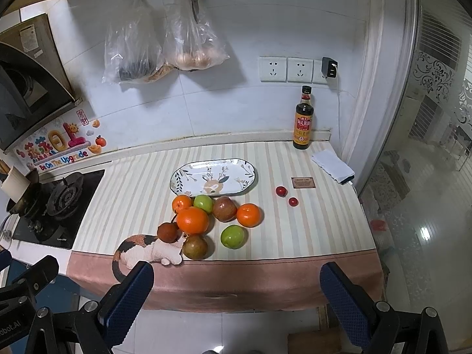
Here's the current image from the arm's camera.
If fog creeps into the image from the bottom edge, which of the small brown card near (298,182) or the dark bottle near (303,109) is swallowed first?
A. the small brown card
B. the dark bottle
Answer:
A.
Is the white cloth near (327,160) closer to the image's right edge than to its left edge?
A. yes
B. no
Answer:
A.
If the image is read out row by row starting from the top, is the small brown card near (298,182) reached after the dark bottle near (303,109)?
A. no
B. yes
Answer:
B.
